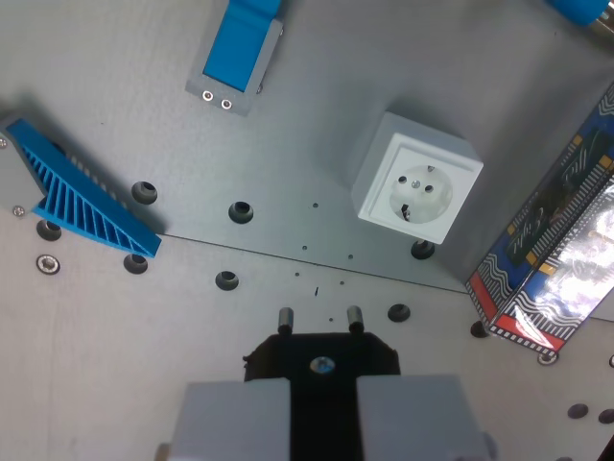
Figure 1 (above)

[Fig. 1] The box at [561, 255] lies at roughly 37.3cm from the camera.
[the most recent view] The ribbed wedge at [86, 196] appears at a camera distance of 37.6cm.
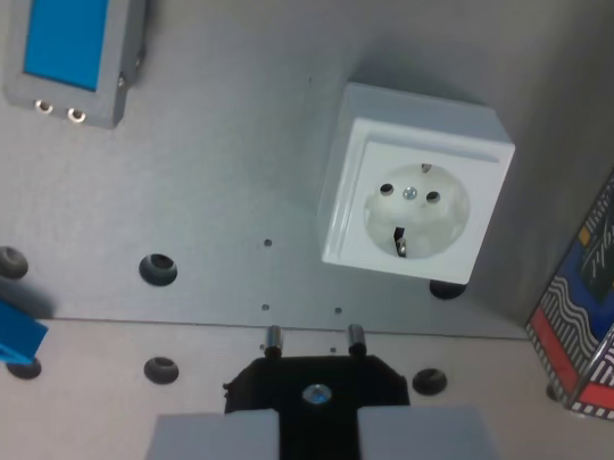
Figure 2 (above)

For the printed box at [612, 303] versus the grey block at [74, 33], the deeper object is the printed box.
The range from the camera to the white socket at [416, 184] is 26.6cm.
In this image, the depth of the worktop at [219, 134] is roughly 29.1cm.
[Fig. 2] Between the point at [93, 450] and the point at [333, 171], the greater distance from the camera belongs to the point at [93, 450].
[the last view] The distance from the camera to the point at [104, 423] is 36.2cm.
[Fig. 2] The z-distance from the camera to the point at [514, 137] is 29.2cm.
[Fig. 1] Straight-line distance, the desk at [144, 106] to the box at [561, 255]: 29.3cm.
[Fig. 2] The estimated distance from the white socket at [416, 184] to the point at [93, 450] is 23.9cm.
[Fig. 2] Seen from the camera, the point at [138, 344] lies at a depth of 34.1cm.
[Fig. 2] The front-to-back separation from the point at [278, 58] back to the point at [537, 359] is 7.2cm.
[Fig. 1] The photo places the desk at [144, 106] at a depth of 37.8cm.
